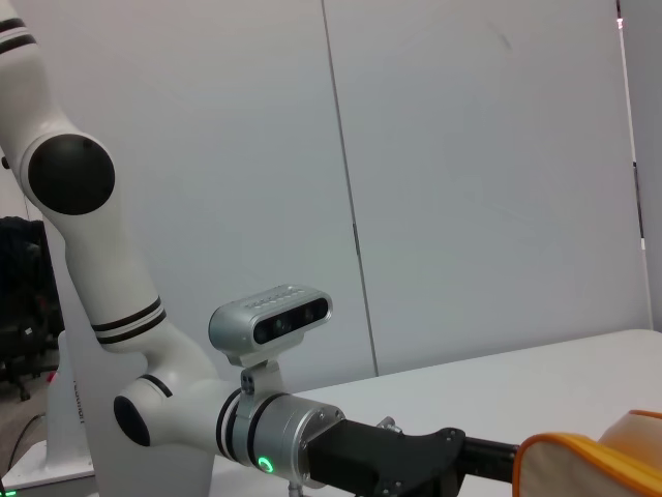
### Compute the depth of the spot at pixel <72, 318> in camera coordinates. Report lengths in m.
Approximately 0.842 meters.

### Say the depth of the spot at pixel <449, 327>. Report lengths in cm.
Approximately 90.8 centimeters.

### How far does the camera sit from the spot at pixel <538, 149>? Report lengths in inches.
Approximately 34.6 inches.

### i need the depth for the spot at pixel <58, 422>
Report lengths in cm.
Approximately 221.6 centimeters.

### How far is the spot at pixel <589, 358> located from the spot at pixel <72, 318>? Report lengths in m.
Approximately 0.688 meters.

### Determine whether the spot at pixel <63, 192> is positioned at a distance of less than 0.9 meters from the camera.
Yes.

